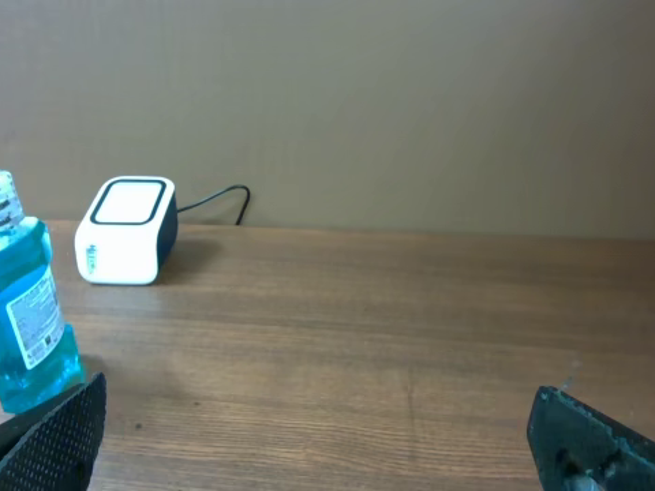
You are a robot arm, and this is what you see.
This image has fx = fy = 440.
Does moving the white barcode scanner to where the bottle is mean moving it farther from the camera or closer to the camera?

closer

Determine whether the bottle lies to the left or right of the gripper fingers in image coordinates.

left

In terms of horizontal position, is the white barcode scanner to the right of the gripper?

no

